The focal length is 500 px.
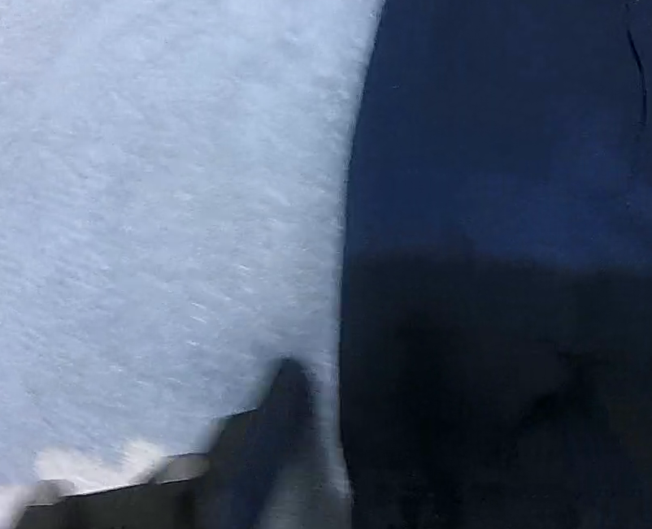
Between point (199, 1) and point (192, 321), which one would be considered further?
point (199, 1)

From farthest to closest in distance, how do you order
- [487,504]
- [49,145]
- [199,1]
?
[199,1] > [49,145] > [487,504]

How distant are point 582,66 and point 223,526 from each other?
16.2 centimetres

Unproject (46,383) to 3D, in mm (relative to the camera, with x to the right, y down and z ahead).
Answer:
(-84, 34, 128)

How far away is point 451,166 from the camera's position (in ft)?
0.423

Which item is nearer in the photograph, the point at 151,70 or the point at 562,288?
the point at 562,288

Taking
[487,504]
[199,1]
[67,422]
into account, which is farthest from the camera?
[199,1]

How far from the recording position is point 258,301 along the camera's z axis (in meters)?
0.132

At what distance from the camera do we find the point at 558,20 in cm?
14.9

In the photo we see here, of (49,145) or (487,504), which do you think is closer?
(487,504)

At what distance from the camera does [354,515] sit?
0.360 feet

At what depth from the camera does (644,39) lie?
0.149 metres

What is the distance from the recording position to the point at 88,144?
0.156 meters

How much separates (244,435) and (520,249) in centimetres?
8.0

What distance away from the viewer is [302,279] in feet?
0.436

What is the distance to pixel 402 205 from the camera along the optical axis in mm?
127

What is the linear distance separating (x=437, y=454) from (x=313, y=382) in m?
0.035

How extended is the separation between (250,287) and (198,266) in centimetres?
1.7

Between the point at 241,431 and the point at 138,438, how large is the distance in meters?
0.045

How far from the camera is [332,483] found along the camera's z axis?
11.6cm

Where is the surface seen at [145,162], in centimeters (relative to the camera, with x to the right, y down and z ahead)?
(-5.9, -3.1, 15.1)

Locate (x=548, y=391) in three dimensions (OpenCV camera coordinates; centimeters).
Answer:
(5.1, 3.1, 10.8)

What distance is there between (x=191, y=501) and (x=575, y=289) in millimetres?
102
